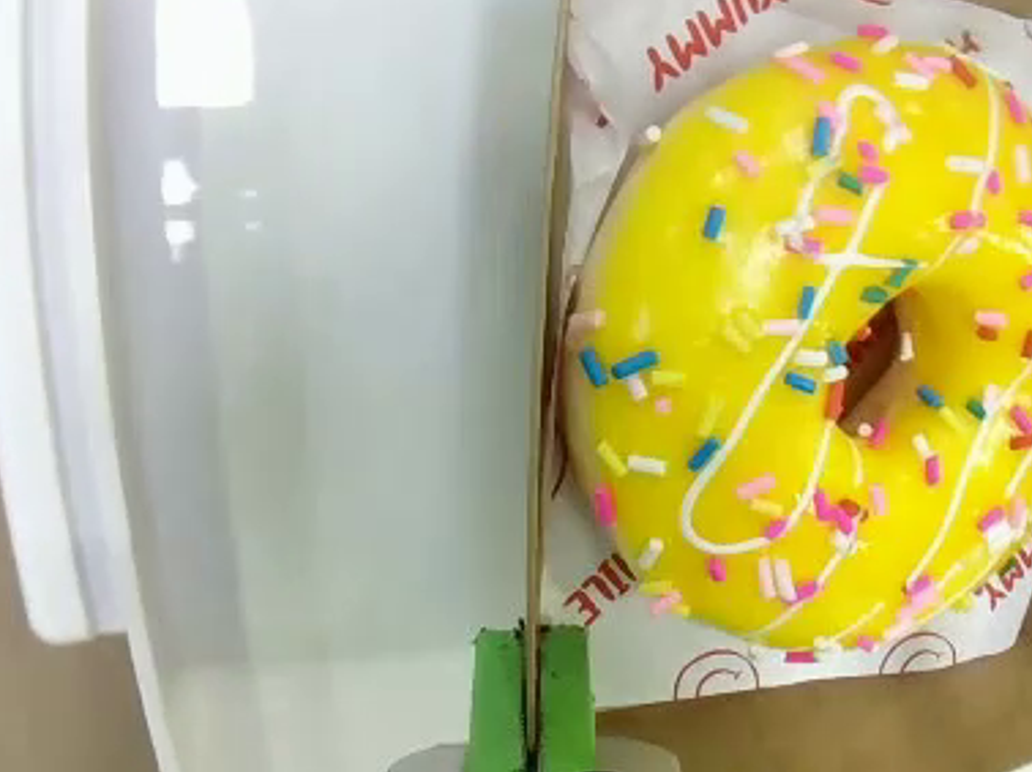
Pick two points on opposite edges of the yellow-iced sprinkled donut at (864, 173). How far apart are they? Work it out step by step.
Actual size ≈ 8.6 cm
Opposite edges: (744, 634), (933, 50)
Size in the image = √((933 - 744)² + (634 - 50)²) = 614 px
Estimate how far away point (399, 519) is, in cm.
17.5
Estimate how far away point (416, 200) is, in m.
0.161
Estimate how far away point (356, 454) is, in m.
0.169
